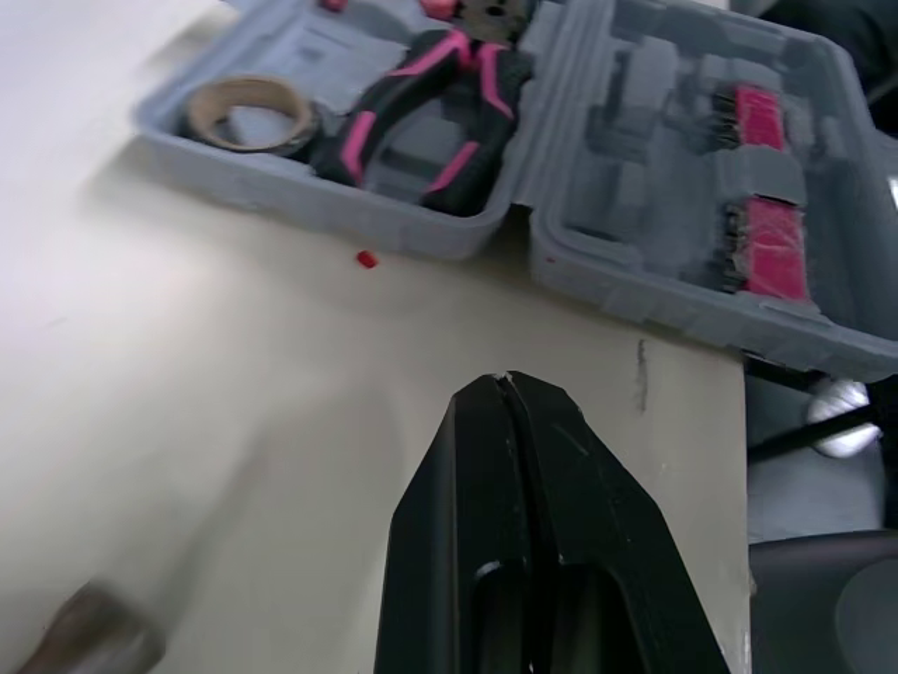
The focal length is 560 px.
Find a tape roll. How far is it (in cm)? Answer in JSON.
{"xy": [213, 101], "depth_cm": 18.0}
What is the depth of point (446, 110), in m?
0.203
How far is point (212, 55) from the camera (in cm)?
19.1
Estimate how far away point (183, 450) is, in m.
0.130
